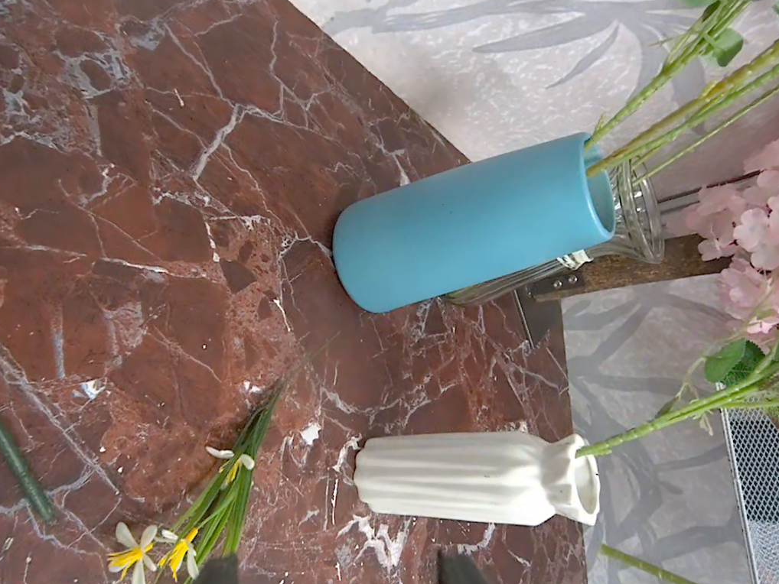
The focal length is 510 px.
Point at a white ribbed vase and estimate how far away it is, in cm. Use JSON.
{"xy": [508, 476], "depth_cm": 34.4}
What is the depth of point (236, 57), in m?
0.429
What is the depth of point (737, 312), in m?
0.599
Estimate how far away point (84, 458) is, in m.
0.286
